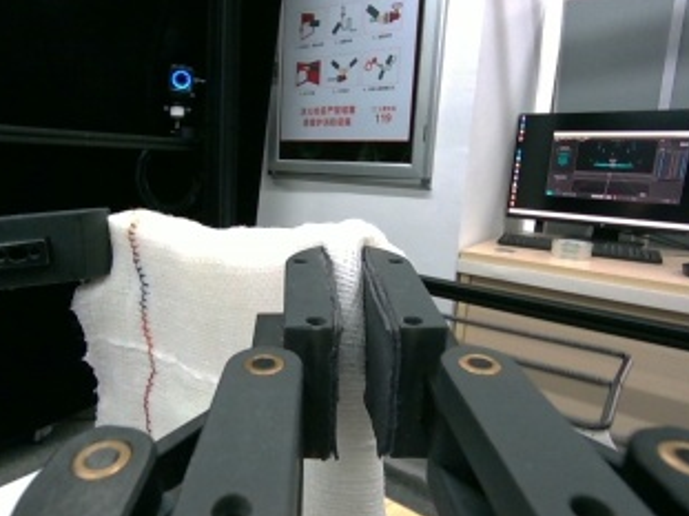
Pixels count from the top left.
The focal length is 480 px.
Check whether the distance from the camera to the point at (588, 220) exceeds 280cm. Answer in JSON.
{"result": false}

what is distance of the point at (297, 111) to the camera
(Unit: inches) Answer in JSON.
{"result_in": 65.7}

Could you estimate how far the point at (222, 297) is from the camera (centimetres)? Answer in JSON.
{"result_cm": 14.0}

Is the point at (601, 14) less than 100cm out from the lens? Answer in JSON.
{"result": false}

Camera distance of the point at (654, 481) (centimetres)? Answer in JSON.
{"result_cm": 5.4}

